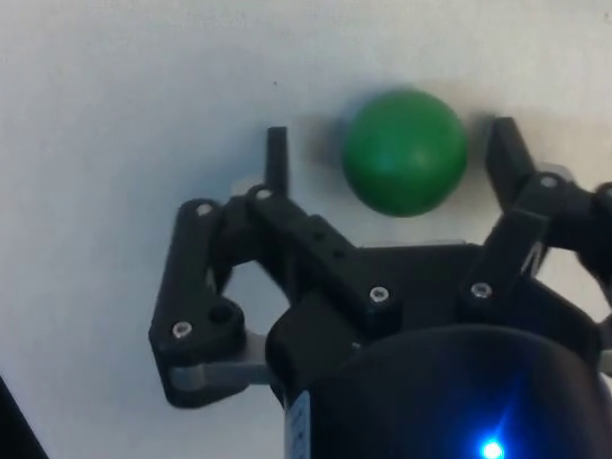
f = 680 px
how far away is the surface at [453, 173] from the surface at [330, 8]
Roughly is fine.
Close to 7 cm.
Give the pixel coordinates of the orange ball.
I'd need a view that shows the orange ball, and this one doesn't.
